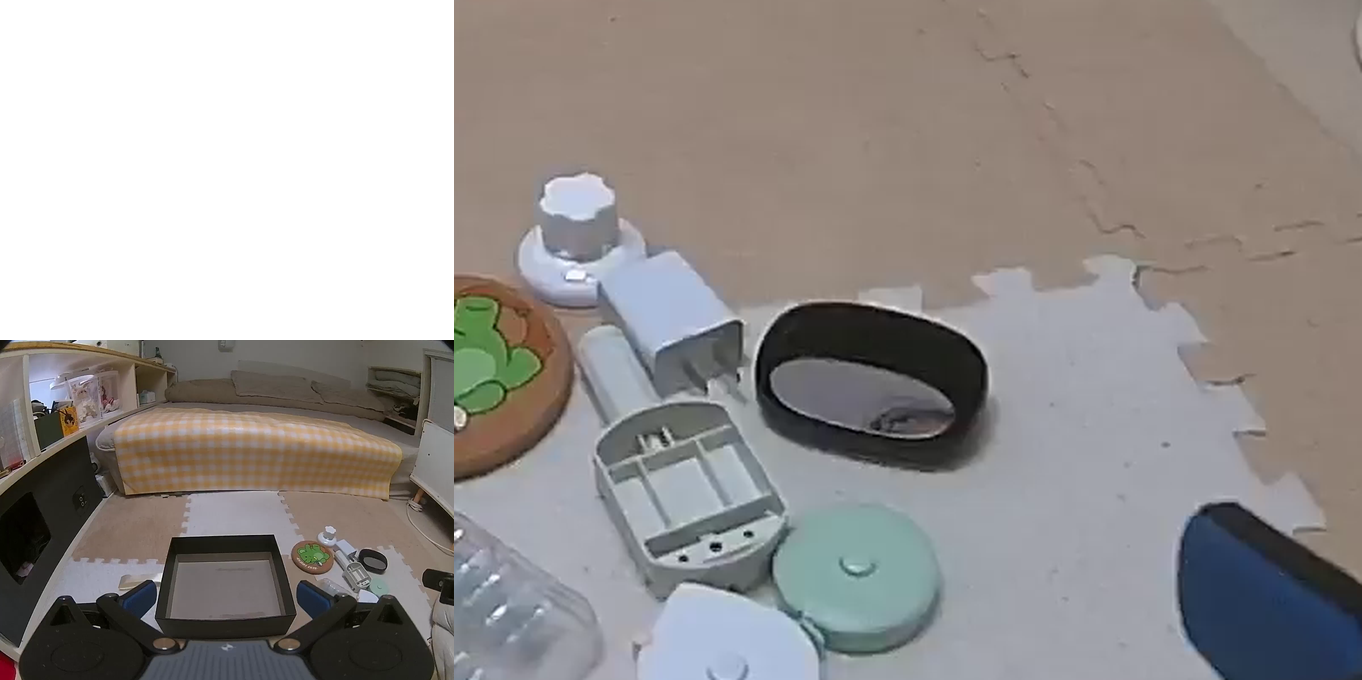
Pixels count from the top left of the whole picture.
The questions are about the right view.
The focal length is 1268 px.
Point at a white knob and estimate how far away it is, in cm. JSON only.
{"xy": [578, 234], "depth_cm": 47.3}
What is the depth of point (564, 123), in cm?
57.9
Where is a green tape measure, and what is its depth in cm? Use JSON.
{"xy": [858, 577], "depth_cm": 36.9}
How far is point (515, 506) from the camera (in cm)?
40.4
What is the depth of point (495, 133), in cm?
57.1
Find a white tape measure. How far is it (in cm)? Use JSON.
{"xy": [730, 679], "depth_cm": 33.5}
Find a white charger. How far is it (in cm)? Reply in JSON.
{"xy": [677, 323], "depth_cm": 44.2}
